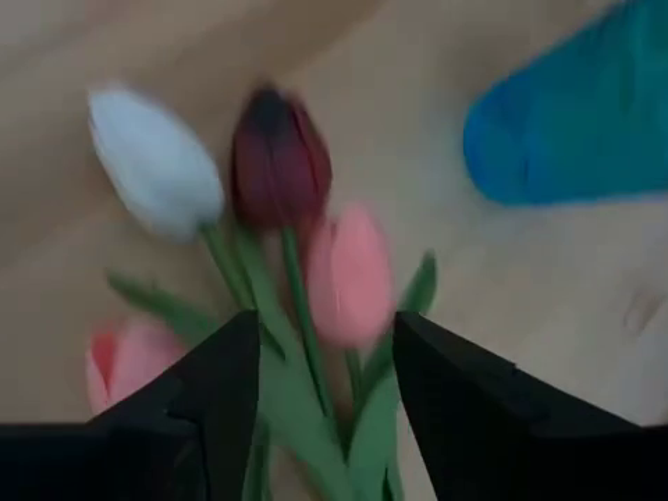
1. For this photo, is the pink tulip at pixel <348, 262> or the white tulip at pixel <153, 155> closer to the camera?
The closer one is the white tulip.
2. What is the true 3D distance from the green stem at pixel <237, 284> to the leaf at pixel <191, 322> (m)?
~0.019 meters
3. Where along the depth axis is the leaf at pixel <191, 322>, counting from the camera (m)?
The depth is 0.143 meters.
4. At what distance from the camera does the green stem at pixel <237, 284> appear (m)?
About 0.151 meters from the camera.
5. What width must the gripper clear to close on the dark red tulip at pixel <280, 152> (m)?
I'd put it at 0.032 meters.
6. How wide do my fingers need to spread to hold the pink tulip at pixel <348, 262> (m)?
I'd estimate 0.030 meters.
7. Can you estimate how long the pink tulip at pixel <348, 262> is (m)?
Roughly 0.045 meters at its longest.
